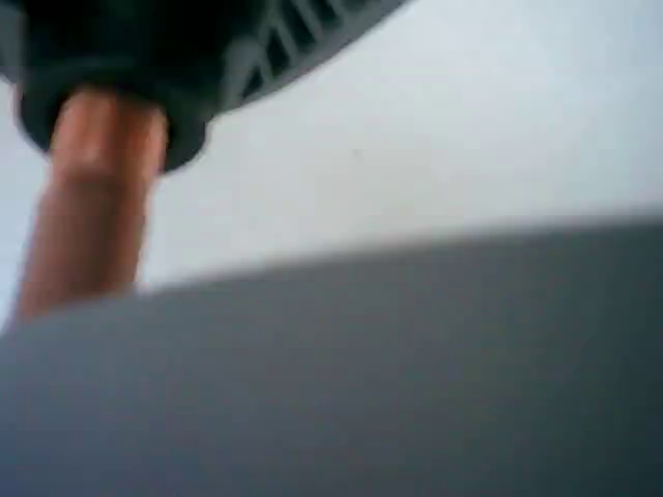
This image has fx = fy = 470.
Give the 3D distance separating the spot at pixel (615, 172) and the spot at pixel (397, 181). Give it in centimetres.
About 13.8 cm

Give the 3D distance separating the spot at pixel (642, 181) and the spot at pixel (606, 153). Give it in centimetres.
About 3.0 cm

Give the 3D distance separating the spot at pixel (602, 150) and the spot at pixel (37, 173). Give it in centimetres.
About 37.9 cm

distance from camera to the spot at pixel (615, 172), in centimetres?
About 29.8 cm

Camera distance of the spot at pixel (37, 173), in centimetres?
About 31.7 cm

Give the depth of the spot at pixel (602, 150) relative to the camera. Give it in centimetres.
About 31.2 cm

